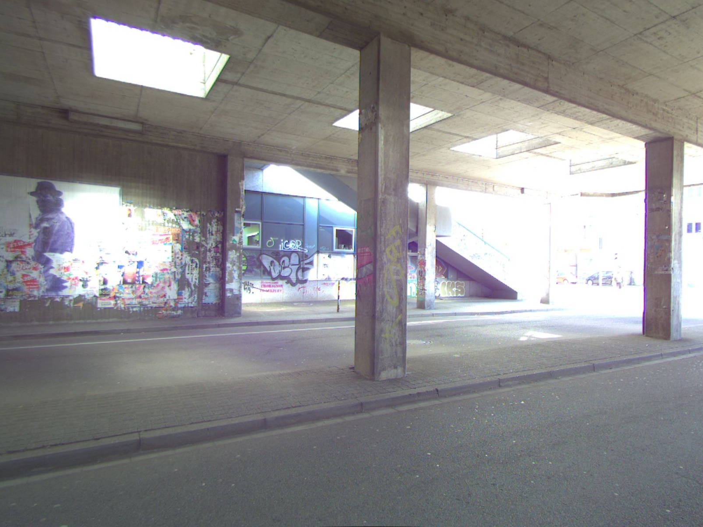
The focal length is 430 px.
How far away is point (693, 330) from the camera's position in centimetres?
933

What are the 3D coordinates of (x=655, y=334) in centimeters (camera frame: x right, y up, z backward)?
(633, -143, -864)

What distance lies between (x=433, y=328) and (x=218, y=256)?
21.0ft

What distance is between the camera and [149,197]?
11.7 m

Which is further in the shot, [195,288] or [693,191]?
[693,191]

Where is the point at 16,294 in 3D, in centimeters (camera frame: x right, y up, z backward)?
(-772, -68, -1041)

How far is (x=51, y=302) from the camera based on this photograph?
35.3 ft

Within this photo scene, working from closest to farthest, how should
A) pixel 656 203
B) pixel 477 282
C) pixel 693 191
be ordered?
pixel 656 203 < pixel 477 282 < pixel 693 191

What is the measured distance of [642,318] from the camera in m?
8.95

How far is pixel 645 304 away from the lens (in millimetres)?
8914

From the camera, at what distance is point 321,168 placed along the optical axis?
14.2m

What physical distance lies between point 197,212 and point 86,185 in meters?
2.61

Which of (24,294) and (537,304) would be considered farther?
(537,304)

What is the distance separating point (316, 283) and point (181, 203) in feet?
22.8

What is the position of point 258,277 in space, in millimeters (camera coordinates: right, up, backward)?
(-3507, -518, -16643)

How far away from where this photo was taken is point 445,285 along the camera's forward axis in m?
21.1

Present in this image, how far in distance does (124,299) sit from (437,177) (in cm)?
1094

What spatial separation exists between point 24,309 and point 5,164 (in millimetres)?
3236

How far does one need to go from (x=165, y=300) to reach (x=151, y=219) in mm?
2099

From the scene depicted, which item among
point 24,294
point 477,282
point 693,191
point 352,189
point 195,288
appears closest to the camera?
point 352,189

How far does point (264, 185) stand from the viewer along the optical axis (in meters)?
16.6

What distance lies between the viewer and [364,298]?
17.3ft

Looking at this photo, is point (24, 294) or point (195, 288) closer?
point (24, 294)
